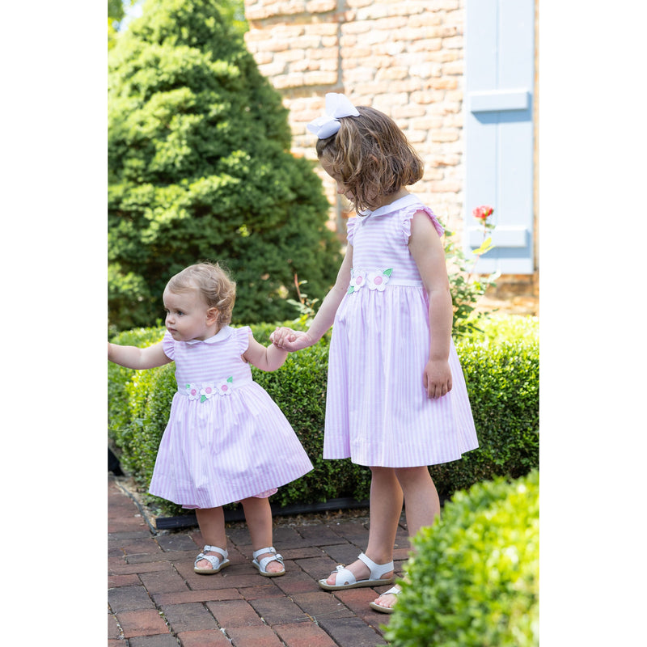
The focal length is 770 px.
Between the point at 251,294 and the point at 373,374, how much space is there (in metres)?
3.38

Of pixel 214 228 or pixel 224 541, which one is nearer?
pixel 224 541

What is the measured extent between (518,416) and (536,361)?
0.29 m

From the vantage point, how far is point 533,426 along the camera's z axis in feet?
12.4

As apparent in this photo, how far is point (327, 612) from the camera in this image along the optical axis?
2.49m

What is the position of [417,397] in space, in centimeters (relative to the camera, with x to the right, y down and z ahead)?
(30, 24, 248)

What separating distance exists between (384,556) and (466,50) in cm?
436

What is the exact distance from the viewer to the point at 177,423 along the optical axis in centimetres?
290

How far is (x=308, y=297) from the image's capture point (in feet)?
19.9

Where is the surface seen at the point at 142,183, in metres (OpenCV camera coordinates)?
(-1.35, -1.05, 5.79)

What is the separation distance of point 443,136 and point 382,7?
1.16m

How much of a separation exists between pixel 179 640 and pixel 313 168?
14.7ft

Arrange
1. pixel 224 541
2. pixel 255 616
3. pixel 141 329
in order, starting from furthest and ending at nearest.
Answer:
1. pixel 141 329
2. pixel 224 541
3. pixel 255 616

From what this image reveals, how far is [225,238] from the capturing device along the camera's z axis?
5.83 m

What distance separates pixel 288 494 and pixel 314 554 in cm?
48

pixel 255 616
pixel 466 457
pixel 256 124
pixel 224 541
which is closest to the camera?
pixel 255 616

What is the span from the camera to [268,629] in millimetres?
2363

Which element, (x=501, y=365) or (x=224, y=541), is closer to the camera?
(x=224, y=541)

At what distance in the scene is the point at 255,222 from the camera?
5.92 meters

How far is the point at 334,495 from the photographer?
11.8 feet

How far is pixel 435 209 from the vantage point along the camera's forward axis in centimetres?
631

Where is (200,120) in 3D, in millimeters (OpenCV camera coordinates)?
(-903, -1484, 5672)

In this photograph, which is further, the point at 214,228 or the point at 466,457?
the point at 214,228
